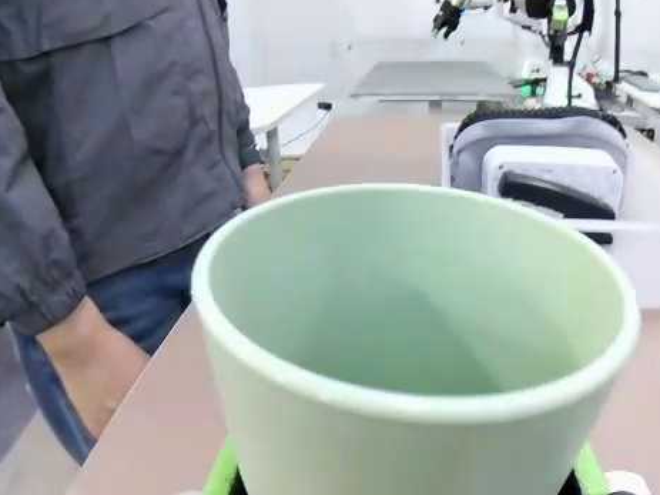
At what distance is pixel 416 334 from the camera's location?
4.89 inches

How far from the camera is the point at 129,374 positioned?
16.50 inches

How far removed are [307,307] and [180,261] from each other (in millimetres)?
407

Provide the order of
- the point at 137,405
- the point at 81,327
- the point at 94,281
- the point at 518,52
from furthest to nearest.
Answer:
the point at 518,52, the point at 94,281, the point at 81,327, the point at 137,405

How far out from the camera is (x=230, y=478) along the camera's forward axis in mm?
108

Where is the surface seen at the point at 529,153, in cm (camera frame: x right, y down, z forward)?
(19.0, -9.2, 46.6)

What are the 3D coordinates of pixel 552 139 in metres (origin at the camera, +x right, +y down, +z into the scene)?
(0.226, -0.114, 0.489)

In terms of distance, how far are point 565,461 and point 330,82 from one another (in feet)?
11.835

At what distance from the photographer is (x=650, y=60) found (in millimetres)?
2999

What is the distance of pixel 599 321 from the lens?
0.085 metres

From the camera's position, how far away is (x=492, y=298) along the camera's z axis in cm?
11.2

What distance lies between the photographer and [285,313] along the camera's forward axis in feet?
0.373

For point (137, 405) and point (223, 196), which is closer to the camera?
point (137, 405)

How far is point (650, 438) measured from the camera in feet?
0.769

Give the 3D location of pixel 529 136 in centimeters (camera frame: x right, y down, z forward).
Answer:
(20.2, -11.6, 49.4)

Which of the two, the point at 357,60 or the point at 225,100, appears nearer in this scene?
the point at 225,100

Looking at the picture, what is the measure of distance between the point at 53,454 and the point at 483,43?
3191mm

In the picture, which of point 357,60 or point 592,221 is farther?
point 357,60

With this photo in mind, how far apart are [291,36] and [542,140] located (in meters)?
3.226

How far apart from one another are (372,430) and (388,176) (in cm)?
59.6

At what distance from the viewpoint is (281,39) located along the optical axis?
3403 millimetres

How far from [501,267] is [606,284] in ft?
0.089

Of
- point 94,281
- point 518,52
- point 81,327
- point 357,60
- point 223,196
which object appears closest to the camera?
point 81,327
